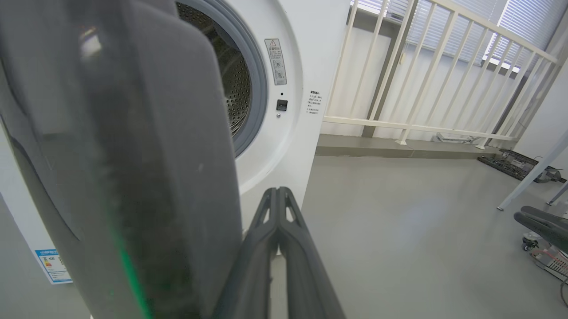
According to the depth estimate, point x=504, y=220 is 41.8 in from the camera.
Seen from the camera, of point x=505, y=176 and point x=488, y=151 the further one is point x=488, y=151.
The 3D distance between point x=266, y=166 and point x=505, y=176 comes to 85.5 in.
